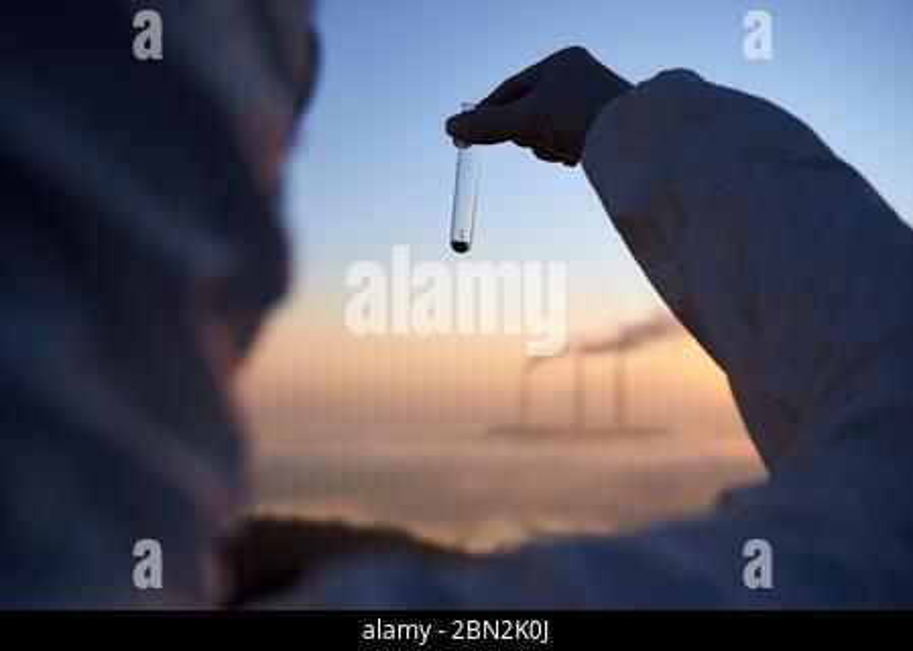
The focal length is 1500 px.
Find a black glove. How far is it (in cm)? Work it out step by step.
Position in the image: (543, 106)
Endpoints: (454, 139), (621, 78)
Size in pixels = √((621 - 454)² + (139 - 78)²) = 178 px
Real size ≈ 15.0 cm
Distance = focal length × real size / size in pixels = 1500 × 15.0 / 178 = 126.4 cm
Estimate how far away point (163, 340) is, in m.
0.755
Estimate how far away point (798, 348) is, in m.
0.903
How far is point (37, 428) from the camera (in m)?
0.720
